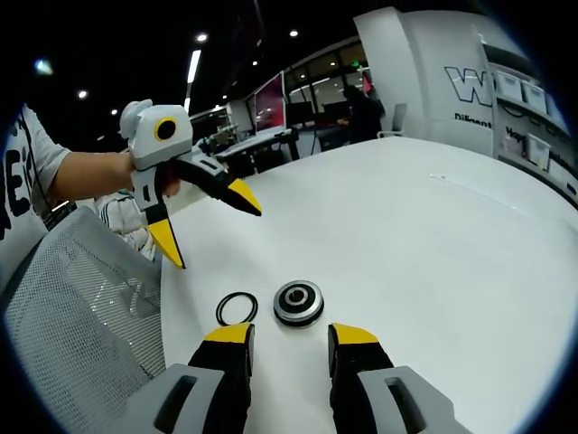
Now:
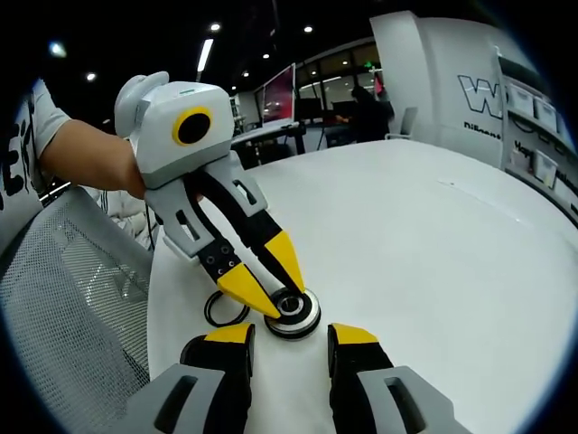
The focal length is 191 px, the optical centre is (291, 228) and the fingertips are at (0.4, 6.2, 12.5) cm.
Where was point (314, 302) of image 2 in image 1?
[317, 293]
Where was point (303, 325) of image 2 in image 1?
[308, 313]
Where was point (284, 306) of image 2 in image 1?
[290, 297]
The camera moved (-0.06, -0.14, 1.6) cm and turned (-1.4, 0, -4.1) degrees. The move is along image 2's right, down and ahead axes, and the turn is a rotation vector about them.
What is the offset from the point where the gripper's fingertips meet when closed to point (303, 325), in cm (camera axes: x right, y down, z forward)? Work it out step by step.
Match in image 1: (308, 313)
Lens distortion: too large to triangulate
Estimated depth ≈ 12.1 cm
Right of the camera ≈ 0.9 cm
Down from the camera ≈ 6.7 cm
Offset = (right, down, depth) - fingertips = (0.9, 6.7, 12.1) - (0.4, 6.2, 12.5) = (0.5, 0.5, -0.4) cm
Between the fingers? yes
